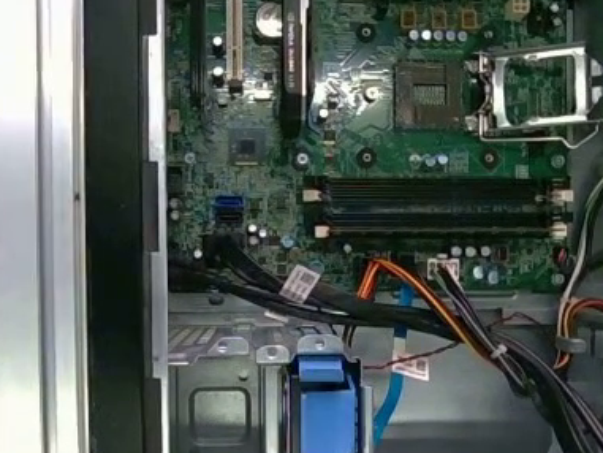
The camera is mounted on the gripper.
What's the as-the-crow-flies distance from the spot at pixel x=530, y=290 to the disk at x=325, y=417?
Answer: ~20.9 cm
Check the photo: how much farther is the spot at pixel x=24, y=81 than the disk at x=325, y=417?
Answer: ~15.9 cm
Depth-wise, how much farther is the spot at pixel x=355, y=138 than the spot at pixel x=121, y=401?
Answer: ~17.2 cm
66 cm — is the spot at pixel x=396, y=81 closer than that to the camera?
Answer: yes
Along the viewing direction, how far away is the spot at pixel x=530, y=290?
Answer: ~39.0 cm
